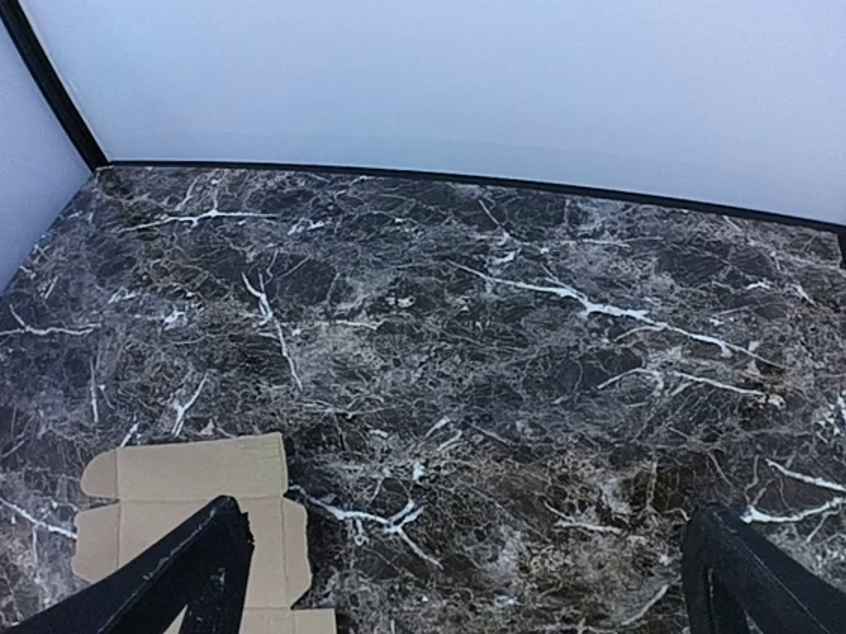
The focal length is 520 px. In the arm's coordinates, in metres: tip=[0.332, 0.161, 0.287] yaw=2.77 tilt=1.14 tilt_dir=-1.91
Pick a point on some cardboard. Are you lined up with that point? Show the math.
Cardboard: pixel (160, 484)
Spot straight below the gripper: (505, 605)
Offset right in the image ≈ -0.292 m
Offset up in the image ≈ 0.076 m
Image right, in the arm's axes = (cos(yaw), sin(yaw)) = (cos(2.77), sin(2.77)) = (-0.932, 0.363)
Image up, in the arm's axes = (-sin(yaw), cos(yaw)) = (-0.363, -0.932)
Move = offset right * image right + offset up * image up = -0.292 * (-0.932, 0.363) + 0.076 * (-0.363, -0.932) = (0.245, -0.177) m
New position = tip + move = (0.332, 0.161) + (0.245, -0.177) = (0.577, -0.016) m
Distance to move = sqrt(0.245^2 + (-0.177)^2) = 0.302 m
Lined up (within 0.02 m)? 0.302 >= 0.02, so no
